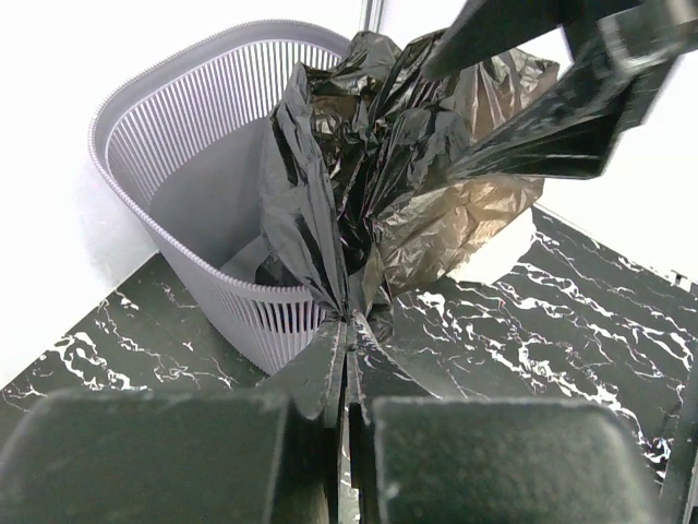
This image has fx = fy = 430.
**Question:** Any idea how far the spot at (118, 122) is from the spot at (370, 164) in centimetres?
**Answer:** approx. 20.7 cm

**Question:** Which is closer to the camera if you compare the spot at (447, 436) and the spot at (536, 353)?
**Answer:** the spot at (447, 436)

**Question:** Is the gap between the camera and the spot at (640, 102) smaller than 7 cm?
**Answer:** no

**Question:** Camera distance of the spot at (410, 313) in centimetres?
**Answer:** approx. 58.9 cm

